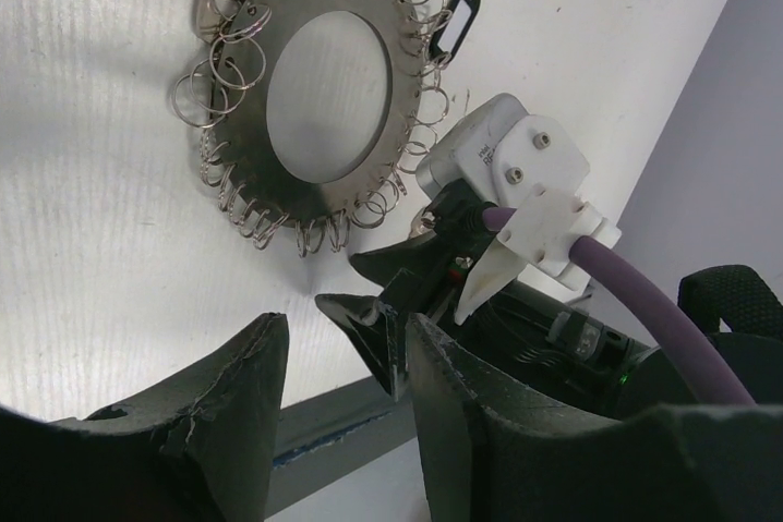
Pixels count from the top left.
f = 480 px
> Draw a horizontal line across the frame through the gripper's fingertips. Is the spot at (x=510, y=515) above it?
no
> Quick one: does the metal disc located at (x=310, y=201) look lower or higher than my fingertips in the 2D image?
higher
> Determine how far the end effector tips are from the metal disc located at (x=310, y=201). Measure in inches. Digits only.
5.4
